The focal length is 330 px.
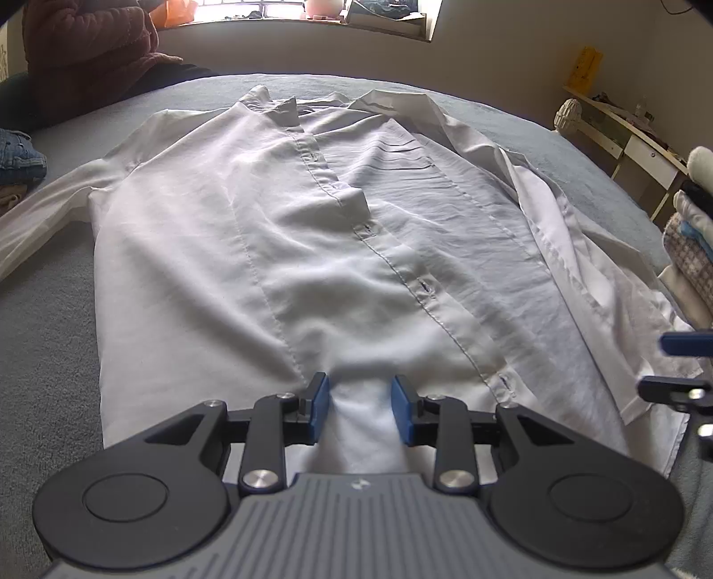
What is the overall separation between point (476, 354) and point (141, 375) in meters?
0.190

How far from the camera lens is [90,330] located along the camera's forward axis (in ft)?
0.505

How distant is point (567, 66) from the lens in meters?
1.077

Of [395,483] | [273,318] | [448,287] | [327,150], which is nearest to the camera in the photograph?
[395,483]

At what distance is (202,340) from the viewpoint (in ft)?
0.530

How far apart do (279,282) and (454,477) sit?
158 millimetres

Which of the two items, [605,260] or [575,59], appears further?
[575,59]

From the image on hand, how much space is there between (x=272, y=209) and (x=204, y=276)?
0.279ft

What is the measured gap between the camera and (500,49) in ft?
3.555

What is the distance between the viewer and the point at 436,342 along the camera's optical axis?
19.2 cm

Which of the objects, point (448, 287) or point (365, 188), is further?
point (365, 188)

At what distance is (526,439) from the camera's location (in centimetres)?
7.0

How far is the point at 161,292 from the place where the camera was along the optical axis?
0.173m

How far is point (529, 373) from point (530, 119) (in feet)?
5.578

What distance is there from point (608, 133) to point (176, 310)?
1.662m

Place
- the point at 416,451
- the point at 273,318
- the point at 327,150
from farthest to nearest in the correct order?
the point at 327,150 > the point at 273,318 > the point at 416,451

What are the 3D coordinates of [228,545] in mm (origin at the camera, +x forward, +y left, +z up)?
(41, 22, -40)

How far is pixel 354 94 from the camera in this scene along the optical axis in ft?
1.805

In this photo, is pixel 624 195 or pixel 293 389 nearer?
pixel 293 389

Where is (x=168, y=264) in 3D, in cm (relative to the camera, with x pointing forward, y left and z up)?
(18.6, 12.2, 2.5)

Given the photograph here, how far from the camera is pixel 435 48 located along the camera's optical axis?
1.118 m

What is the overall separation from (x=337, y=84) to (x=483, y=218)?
0.522m

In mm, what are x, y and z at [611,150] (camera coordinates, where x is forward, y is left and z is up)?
(992, -1085, 660)
